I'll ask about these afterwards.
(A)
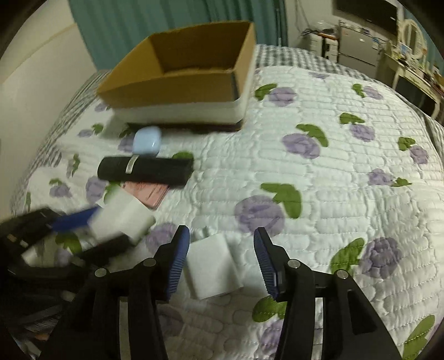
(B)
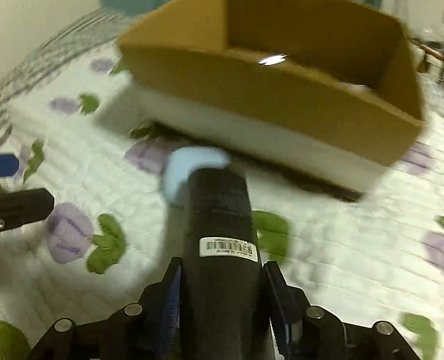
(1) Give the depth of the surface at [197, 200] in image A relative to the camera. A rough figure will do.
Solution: 7 in
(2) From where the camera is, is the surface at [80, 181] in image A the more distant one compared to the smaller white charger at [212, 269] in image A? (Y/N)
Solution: Y
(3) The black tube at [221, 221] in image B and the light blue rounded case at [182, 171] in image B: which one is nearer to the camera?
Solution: The black tube
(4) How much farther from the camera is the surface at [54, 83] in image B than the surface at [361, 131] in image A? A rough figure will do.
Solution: 3 in
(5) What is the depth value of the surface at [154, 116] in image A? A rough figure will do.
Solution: 9 in
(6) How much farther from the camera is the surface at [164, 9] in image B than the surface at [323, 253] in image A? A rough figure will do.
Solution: 2 in
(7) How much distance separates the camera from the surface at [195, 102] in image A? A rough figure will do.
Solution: 7 in
